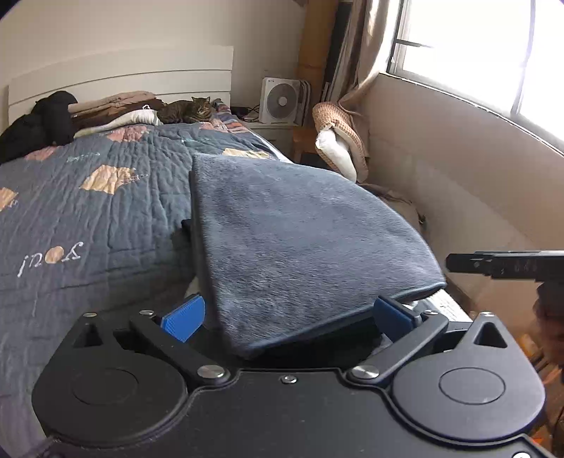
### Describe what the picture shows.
A black gripper with blue pads is in front of a blue-grey piece of fabric in a bedroom, with a quilted bed and folded clothes on the left and a window on the right.

### quick q: the quilted bed at 88,218 farther from cam than the spot at 259,226? Reply YES or NO.
YES.

### Does the spot at 129,294 lie farther from the camera than the spot at 268,339? Reply YES or NO.
YES.

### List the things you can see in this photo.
A bed with a dark quilted cover, a pile of clothes, a blue-grey piece of fabric, a small white fan-like device, a curtain, a window, black gripper parts with blue pads, and part of another dark gripper-like device at the right edge.

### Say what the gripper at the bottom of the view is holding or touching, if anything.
The gripper's blue pads appear to be at the lower edge of a blue-grey piece of fabric, though it isn't clear whether they are gripping it.

### Pick the nearer of the spot at 251,88 and the blue-grey fleece garment at 300,232.
The blue-grey fleece garment at 300,232.

### Quick check: how far is the blue-grey fleece garment at 300,232 from the quilted bed at 88,218?
Around 23 inches.

